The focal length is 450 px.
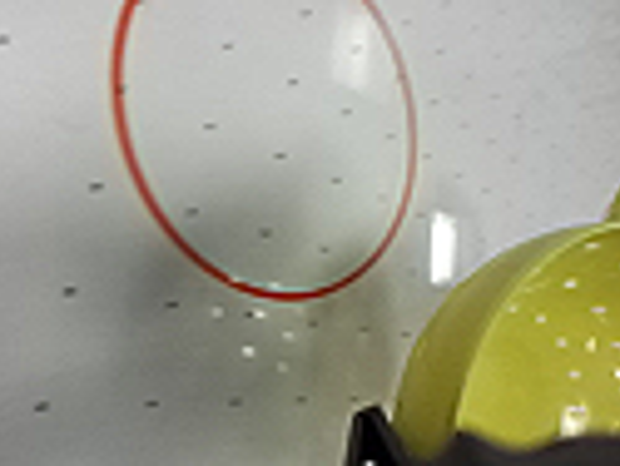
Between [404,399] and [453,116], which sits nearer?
[404,399]

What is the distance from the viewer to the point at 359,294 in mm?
170

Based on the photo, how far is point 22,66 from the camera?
102mm

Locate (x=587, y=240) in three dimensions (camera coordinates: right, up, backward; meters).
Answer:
(0.076, -0.002, -0.122)

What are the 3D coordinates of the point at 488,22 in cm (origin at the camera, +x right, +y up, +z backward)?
(9.5, 11.2, -23.8)

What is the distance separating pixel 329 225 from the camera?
161 millimetres

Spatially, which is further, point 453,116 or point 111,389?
point 453,116

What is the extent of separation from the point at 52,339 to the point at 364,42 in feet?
0.480

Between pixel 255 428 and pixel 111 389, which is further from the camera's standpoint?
pixel 255 428

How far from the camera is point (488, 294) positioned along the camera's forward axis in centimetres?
10.7

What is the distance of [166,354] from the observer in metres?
0.122

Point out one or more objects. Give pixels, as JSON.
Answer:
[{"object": "red ring", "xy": [265, 141]}]

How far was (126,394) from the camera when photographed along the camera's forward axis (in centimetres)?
11.5

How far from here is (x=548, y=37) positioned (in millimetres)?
286

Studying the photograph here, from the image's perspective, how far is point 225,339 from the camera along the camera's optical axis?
133 millimetres

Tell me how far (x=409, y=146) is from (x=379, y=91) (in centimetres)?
2.7

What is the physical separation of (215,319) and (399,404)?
56 millimetres

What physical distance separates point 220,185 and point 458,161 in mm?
130
